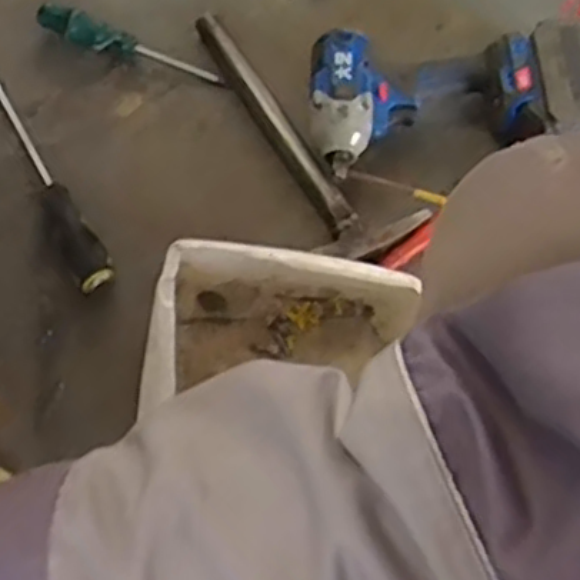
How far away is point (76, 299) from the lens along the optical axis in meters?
0.70

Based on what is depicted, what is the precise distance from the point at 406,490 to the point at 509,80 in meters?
0.54

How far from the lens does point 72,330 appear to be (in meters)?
0.70

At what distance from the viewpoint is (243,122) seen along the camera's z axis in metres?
0.77

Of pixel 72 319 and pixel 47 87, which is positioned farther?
pixel 47 87

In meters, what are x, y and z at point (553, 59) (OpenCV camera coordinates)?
(0.222, -0.194, 0.726)

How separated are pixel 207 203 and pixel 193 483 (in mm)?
470

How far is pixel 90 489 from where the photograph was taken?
316 mm

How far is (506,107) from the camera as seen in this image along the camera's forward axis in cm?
74.6

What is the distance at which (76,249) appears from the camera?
0.71 m

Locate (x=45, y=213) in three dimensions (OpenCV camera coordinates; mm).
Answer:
(-208, -65, 725)

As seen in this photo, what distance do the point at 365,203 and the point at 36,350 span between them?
29.9 cm

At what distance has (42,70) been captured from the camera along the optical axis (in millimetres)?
796

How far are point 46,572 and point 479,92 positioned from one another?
1.966 feet

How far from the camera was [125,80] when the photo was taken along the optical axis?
0.80 metres

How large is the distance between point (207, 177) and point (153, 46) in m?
0.15

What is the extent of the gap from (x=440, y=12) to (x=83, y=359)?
18.94 inches

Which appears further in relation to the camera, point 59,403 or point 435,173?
point 435,173

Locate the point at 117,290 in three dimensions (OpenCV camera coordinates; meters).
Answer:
(-0.141, 0.000, 0.707)

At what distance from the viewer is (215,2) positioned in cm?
83.0

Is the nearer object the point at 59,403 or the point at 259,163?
the point at 59,403
